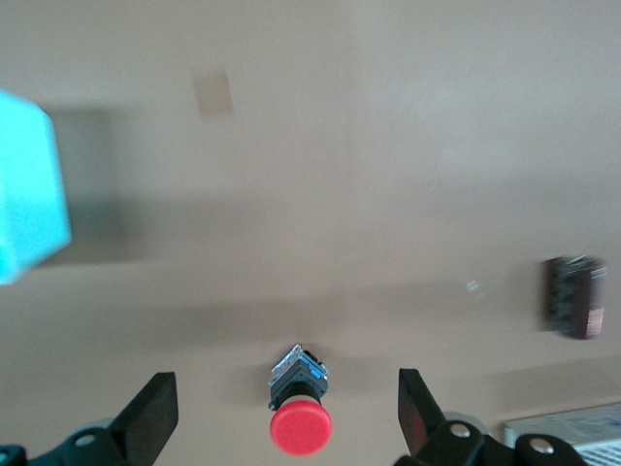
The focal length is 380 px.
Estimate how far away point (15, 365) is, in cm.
27.8
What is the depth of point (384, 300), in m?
0.29
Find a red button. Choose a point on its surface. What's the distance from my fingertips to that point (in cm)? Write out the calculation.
Where the fingertips would meet: pixel (289, 379), depth ~ 16.4 cm
Red button: pixel (301, 427), depth ~ 22.7 cm
Forward = object depth - fingertip depth = 22.7 - 16.4 = 6.3 cm
Right of the fingertips ~ 0.3 cm
Down from the fingertips ~ 5.3 cm
Total distance = sqrt(forward**2 + right**2 + down**2) = sqrt(6.3**2 + 0.3**2 + 5.3**2) = 8.2 cm
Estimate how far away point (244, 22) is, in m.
0.24
